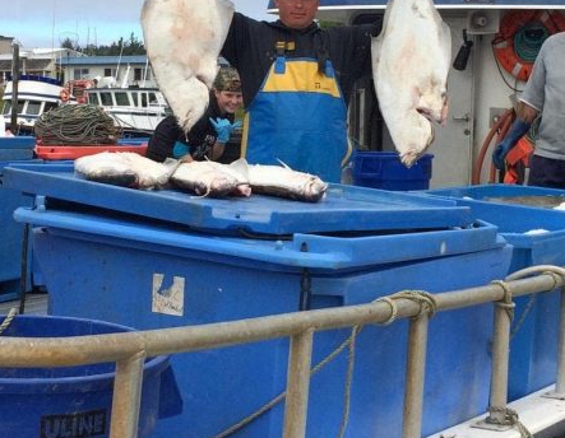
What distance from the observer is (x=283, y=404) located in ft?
8.95

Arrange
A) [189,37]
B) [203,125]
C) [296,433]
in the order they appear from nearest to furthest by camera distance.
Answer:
1. [296,433]
2. [189,37]
3. [203,125]

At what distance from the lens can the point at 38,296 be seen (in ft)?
19.5

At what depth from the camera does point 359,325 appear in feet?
8.29

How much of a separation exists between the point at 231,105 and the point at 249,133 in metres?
1.44

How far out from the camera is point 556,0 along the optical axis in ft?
23.1

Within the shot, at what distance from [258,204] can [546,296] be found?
122 centimetres

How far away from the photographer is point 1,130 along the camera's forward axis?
17.7 meters

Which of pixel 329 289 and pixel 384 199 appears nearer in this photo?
pixel 329 289

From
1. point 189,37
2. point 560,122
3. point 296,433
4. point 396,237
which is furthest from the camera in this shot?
point 560,122

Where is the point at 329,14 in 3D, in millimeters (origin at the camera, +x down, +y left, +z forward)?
(-1543, -356, 7929)

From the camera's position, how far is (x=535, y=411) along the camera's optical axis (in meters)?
3.52

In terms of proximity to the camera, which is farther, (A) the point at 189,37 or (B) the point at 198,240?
(A) the point at 189,37

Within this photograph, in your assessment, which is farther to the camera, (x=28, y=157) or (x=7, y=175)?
(x=28, y=157)

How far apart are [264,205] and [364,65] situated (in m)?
1.48

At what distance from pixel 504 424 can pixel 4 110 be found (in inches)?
1231

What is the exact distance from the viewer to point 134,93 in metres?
32.9

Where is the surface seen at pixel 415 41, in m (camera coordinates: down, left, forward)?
(-0.64, -0.48, 3.79)

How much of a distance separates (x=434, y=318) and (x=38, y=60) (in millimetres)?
53729

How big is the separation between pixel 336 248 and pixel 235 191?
0.54 meters

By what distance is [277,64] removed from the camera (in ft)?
13.9

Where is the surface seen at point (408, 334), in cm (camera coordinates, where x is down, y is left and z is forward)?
(30, -33, 279)

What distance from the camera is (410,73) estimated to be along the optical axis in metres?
3.79
